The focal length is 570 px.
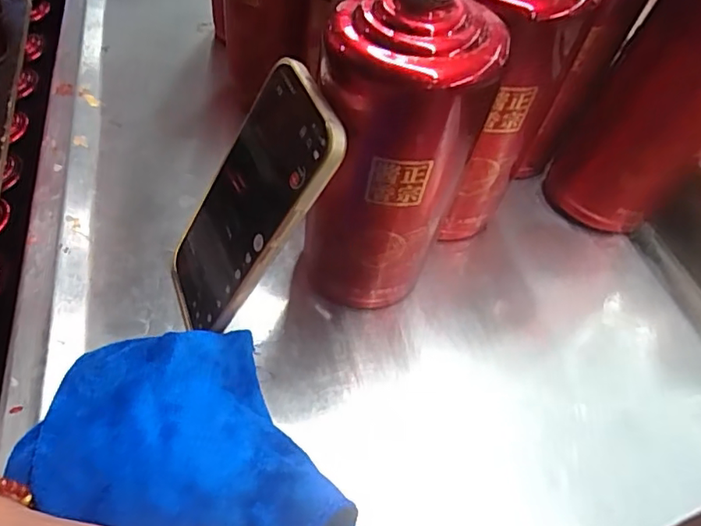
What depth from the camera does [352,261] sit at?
0.339 meters

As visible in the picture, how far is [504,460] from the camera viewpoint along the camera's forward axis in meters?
0.327

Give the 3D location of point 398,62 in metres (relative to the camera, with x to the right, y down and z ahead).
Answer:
(0.019, -0.086, 0.255)

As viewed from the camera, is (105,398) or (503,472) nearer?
(105,398)

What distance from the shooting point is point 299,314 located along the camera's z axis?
0.370m

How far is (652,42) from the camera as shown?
382mm

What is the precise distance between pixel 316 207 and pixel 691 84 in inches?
9.19

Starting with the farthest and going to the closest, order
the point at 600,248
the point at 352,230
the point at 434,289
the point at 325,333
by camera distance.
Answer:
the point at 600,248
the point at 434,289
the point at 325,333
the point at 352,230

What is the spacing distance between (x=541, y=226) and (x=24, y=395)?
1.197 feet

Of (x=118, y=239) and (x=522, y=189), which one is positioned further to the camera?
(x=522, y=189)

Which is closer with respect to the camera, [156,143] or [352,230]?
[352,230]

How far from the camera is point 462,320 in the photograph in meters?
0.381

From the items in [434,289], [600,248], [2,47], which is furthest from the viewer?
[2,47]

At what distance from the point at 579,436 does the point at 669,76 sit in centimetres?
22.0

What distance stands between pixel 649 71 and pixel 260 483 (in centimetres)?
33.5

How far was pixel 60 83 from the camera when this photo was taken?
18.56 inches

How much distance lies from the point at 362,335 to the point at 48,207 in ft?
0.787

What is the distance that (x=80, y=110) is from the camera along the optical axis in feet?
1.502

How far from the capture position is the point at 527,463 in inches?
12.85

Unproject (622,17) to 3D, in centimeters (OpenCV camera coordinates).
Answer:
(16.0, -14.8, 38.3)

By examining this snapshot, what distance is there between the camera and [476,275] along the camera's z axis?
0.410m

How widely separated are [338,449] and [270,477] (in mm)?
62

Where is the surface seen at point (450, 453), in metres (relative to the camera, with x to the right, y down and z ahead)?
(0.052, 0.104, 0.328)
